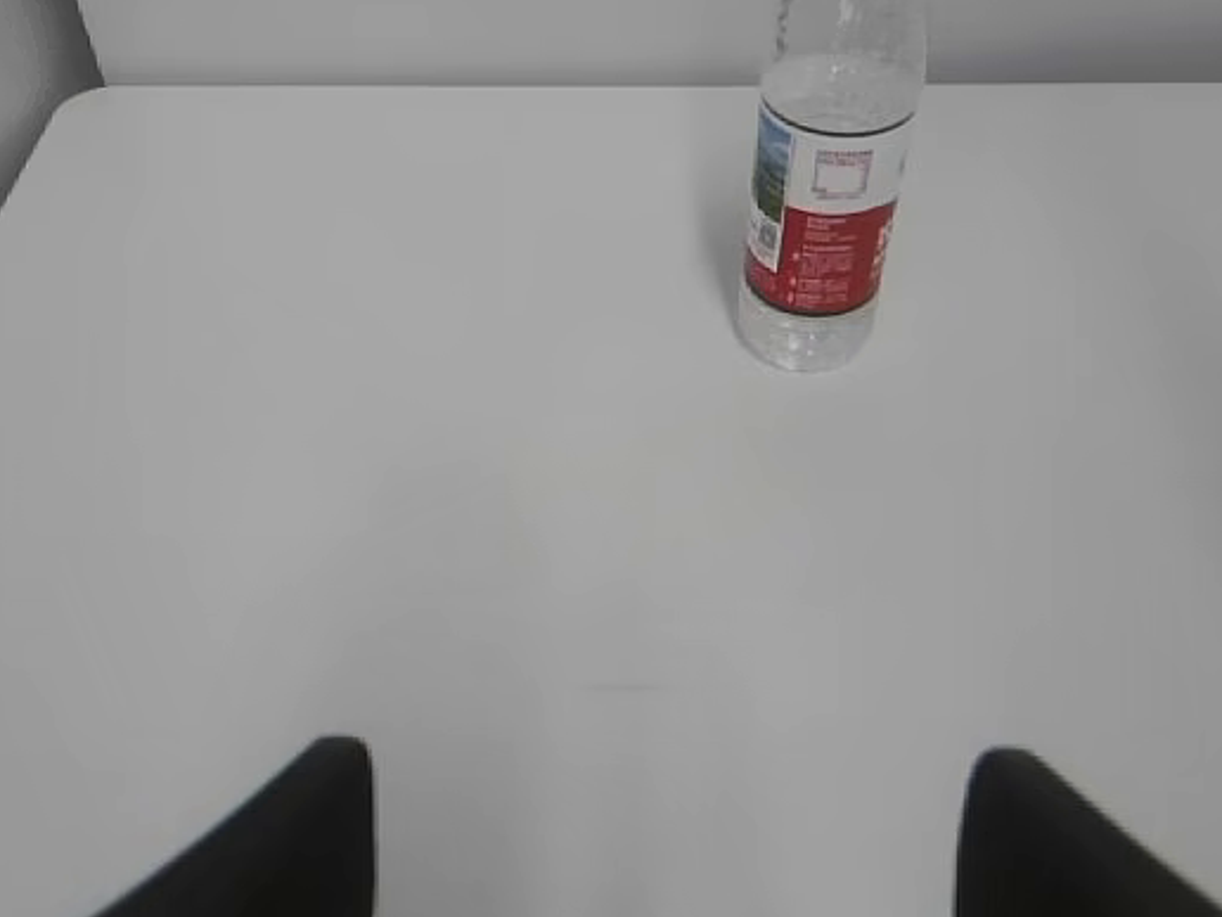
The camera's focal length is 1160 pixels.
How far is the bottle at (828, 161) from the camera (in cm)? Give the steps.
True size ≈ 5.5 cm
Edge pixels: (758, 151), (904, 172)
Apparent size = √((904 - 758)² + (172 - 151)²) = 148 px
Depth = focal length · true size / apparent size = 1160 · 5.5 / 148 = 43.1 cm
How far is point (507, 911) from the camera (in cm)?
33.4
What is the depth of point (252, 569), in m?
0.421
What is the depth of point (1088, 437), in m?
0.473
